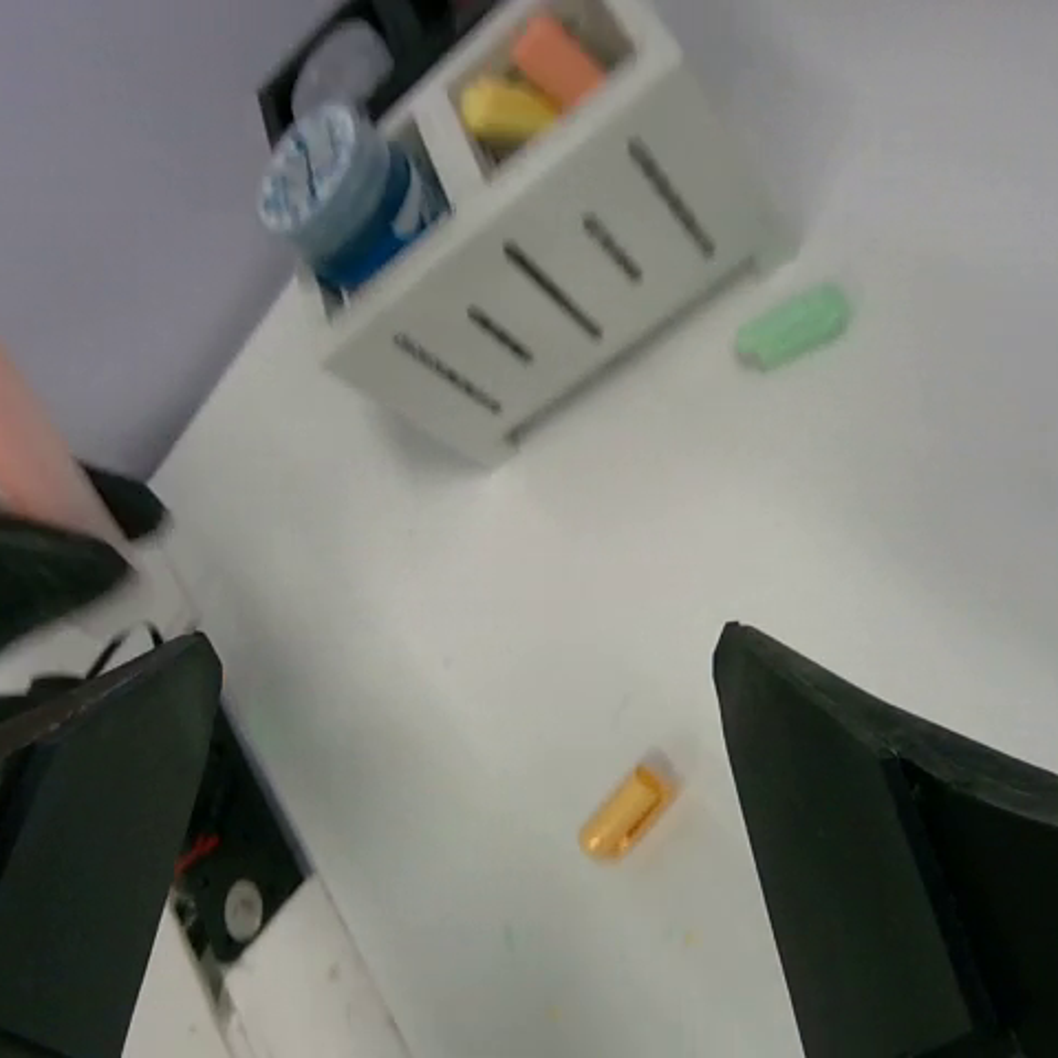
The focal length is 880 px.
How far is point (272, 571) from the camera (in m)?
0.556
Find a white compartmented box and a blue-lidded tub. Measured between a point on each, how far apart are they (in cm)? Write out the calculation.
White compartmented box: at (571, 243), depth ~ 35.9 cm
Blue-lidded tub: at (347, 192), depth ~ 34.6 cm
Difference across the image ~ 9.2 cm
Depth difference = 35.9 - 34.6 = 1.3 cm
Distance = sqrt(difference across the image**2 + depth difference**2) = sqrt(9.2**2 + 1.3**2) = 9.3 cm
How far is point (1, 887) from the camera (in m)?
0.084
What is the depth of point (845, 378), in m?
0.370
